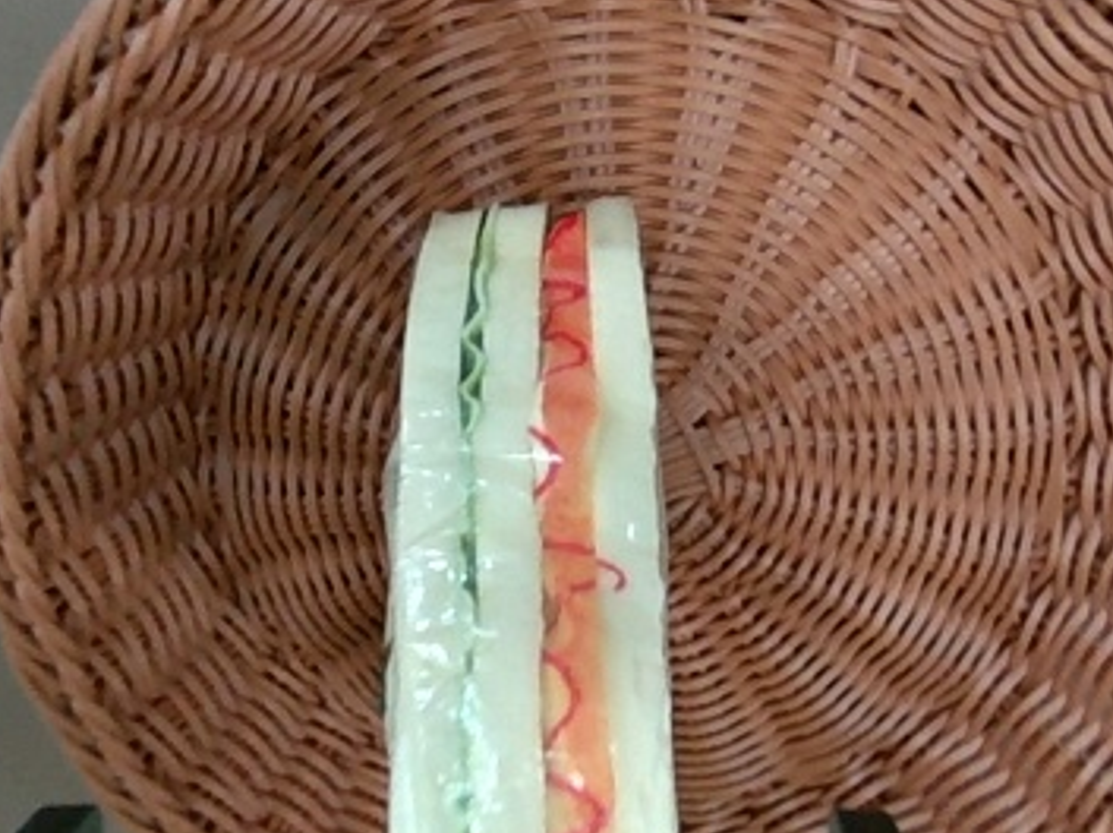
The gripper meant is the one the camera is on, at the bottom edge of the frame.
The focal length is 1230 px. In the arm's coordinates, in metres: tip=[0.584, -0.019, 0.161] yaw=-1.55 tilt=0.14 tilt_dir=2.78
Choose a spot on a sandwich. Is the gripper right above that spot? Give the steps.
Sandwich: pixel (528, 610)
Going straight down, the gripper lands at: (512, 640)
Error right in the picture ≈ 0.002 m
Error up in the picture ≈ 0.004 m
Picture right, in the arm's axes = (cos(yaw), sin(yaw)) = (cos(-1.55), sin(-1.55)) = (0.021, -1.000)
Picture up, in the arm's axes = (-sin(yaw), cos(yaw)) = (1.000, 0.021)
Move = error right × picture right + error up × picture up = 0.002 × (0.021, -1.000) + 0.004 × (1.000, 0.021) = (0.004, -0.002) m
Goal = tip + move = (0.584, -0.019) + (0.004, -0.002) = (0.588, -0.021) m
Length of the move = √(0.004² + (-0.002)²) = 0.004 m
Lined up (within 0.02 m)? 0.004 < 0.02, so yes
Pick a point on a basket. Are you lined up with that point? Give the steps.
Basket: pixel (969, 295)
Going straight down, the gripper lands at: (512, 640)
Error right in the picture ≈ 0.100 m
Error up in the picture ≈ 0.045 m
Picture right, in the arm's axes = (cos(yaw), sin(yaw)) = (cos(-1.55), sin(-1.55)) = (0.021, -1.000)
Picture up, in the arm's axes = (-sin(yaw), cos(yaw)) = (1.000, 0.021)
Move = error right × picture right + error up × picture up = 0.100 × (0.021, -1.000) + 0.045 × (1.000, 0.021) = (0.047, -0.099) m
Goal = tip + move = (0.584, -0.019) + (0.047, -0.099) = (0.631, -0.118) m
Length of the move = √(0.047² + (-0.099)²) = 0.110 m
Lined up (within 0.02 m)? 0.110 ≥ 0.02, so no
